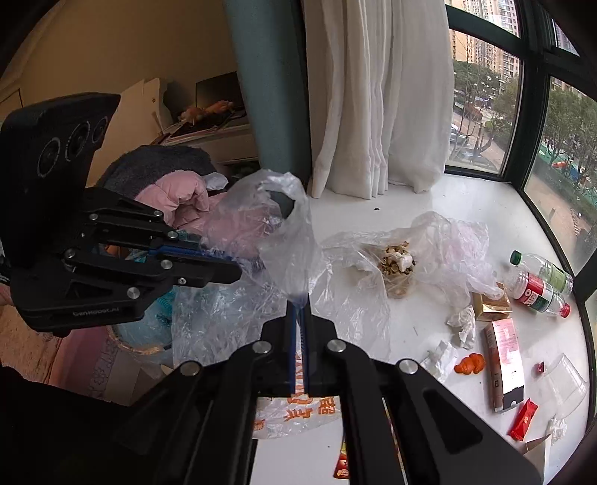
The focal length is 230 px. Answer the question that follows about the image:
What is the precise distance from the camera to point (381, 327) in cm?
33.1

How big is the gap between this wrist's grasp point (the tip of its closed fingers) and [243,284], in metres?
0.046

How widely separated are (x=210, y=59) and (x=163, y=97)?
0.349 m

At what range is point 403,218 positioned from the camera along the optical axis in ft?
1.640

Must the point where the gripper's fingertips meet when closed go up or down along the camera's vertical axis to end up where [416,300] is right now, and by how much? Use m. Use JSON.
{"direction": "down", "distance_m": 0.058}

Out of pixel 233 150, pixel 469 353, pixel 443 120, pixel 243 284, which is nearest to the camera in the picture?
pixel 243 284

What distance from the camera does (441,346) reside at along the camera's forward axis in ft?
0.898

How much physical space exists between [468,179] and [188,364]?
2.806ft

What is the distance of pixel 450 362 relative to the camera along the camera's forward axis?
0.859ft

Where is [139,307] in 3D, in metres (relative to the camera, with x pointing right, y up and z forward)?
(-0.075, -0.029, 0.088)

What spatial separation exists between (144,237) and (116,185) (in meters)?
0.509

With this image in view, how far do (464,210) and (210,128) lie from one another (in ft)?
2.890

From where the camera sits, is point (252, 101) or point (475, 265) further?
point (252, 101)

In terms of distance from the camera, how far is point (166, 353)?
24.1 cm

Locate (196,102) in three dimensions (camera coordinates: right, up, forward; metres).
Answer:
(-0.522, 0.760, 0.939)

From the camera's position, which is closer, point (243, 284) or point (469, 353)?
point (243, 284)

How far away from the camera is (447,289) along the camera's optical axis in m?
0.320

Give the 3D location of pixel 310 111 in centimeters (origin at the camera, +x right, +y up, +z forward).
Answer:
(3.5, 33.4, 49.2)

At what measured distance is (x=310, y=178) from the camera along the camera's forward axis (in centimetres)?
66.0

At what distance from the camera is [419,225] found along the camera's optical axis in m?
0.280

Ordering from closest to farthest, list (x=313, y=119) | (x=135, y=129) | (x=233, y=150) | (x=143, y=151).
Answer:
(x=313, y=119)
(x=143, y=151)
(x=233, y=150)
(x=135, y=129)

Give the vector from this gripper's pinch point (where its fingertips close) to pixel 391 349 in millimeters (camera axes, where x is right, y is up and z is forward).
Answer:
(148, -124, 182)

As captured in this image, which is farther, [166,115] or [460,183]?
[166,115]

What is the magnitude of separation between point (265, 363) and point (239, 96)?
1.188 meters

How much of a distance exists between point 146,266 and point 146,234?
0.036 meters

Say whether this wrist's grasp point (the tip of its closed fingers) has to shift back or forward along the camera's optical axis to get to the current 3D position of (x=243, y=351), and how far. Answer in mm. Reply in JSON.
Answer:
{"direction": "back", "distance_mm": 53}

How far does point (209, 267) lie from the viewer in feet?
0.430
